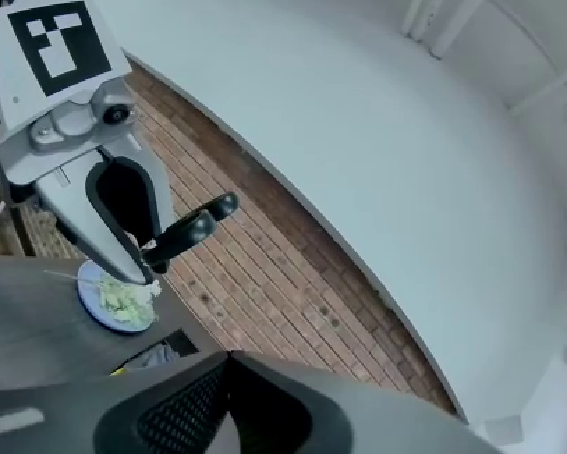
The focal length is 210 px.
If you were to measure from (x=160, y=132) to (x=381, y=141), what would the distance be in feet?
3.56

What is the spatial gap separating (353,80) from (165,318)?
4.354 feet

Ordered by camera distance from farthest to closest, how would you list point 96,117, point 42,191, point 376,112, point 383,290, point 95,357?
point 376,112 → point 383,290 → point 95,357 → point 96,117 → point 42,191

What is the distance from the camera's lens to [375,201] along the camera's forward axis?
0.86 m

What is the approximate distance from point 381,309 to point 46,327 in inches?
45.75

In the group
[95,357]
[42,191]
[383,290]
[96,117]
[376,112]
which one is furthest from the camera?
[376,112]

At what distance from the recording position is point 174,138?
3.202 feet

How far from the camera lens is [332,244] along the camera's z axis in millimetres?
953

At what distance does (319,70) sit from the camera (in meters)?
0.94

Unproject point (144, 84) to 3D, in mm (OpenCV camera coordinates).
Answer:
(-812, -934, 1018)

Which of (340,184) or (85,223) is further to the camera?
(340,184)

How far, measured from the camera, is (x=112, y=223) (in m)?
0.10

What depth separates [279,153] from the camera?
2.830ft

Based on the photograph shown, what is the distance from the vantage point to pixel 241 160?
3.216 feet

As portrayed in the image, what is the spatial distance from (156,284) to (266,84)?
0.98 m

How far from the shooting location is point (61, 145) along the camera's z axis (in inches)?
3.02

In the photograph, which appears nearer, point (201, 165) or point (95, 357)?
point (95, 357)

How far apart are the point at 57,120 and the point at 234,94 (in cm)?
100.3

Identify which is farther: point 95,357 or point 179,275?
point 179,275

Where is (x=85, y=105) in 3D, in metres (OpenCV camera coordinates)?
(-0.112, -0.079, 0.084)

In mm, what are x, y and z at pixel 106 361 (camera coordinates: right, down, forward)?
(-353, 277, 283)

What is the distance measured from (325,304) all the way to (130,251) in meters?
0.91

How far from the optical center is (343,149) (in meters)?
0.89
